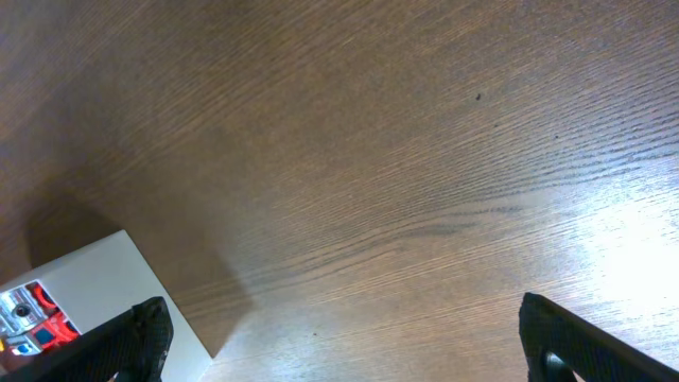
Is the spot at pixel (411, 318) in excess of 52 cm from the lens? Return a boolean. false
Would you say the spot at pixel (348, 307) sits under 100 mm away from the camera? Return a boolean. false
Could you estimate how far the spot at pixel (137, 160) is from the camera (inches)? That's 13 in.
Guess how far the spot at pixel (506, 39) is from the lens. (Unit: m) Approximately 0.22 m.
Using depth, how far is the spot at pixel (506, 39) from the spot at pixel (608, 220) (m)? They're about 0.15 m apart.
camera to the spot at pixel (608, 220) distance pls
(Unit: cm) I'd say 25 cm.
